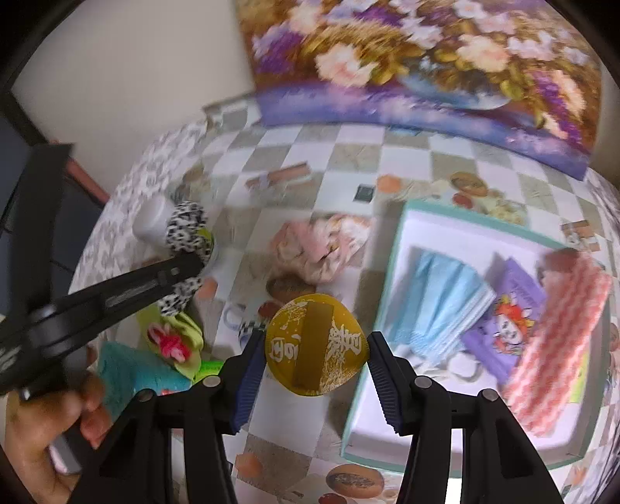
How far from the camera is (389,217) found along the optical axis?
235mm

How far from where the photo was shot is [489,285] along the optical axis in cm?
18.0

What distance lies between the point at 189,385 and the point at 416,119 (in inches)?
17.60

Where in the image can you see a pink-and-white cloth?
(558, 330)

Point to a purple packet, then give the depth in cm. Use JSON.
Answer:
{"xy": [508, 310], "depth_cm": 14.8}

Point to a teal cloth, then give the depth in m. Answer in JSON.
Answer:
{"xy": [135, 372], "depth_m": 0.145}

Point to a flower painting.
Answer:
[426, 58]

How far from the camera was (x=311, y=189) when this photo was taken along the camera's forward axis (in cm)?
27.3

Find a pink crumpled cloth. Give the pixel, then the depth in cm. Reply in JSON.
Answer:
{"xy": [322, 248], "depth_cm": 20.4}

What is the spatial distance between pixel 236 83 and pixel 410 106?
1.196 ft

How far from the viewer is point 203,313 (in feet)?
0.800

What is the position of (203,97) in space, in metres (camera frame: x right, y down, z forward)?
(-0.262, -0.417, 0.405)

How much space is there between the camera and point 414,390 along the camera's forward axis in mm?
71

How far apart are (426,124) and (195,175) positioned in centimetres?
38.2

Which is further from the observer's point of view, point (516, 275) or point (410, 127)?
point (410, 127)

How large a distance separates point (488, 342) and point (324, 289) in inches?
6.06

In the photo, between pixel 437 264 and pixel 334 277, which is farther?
pixel 334 277

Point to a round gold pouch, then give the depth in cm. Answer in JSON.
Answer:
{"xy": [315, 345], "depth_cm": 10.7}

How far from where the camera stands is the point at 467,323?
0.159m

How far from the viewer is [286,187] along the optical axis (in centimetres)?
28.4

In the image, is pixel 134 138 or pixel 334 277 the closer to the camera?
pixel 334 277

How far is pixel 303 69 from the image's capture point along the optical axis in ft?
0.835

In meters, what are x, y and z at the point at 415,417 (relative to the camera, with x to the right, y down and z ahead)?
(0.033, 0.047, 0.062)
